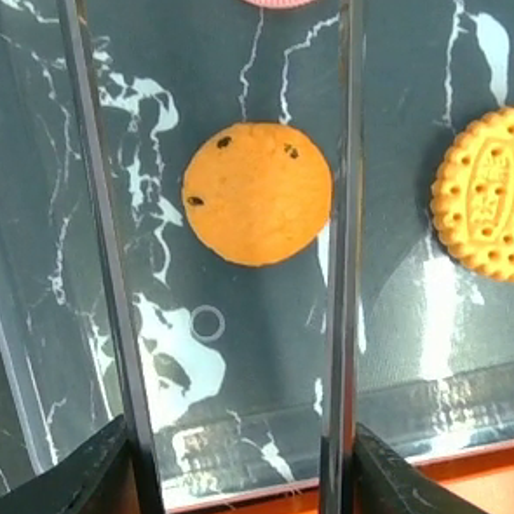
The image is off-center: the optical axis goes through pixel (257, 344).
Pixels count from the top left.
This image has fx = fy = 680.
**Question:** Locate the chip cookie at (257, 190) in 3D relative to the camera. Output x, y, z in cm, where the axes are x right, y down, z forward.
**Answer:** [0.0, -4.4, 19.7]

